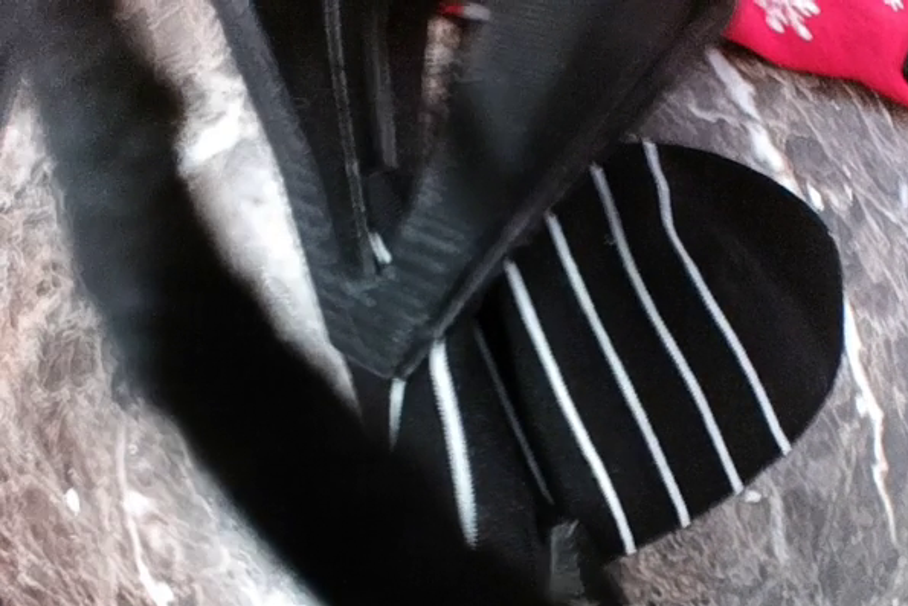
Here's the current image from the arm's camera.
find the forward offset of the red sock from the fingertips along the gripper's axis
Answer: Roughly 79 mm ahead of the tips.
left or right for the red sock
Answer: Right, no doubt.
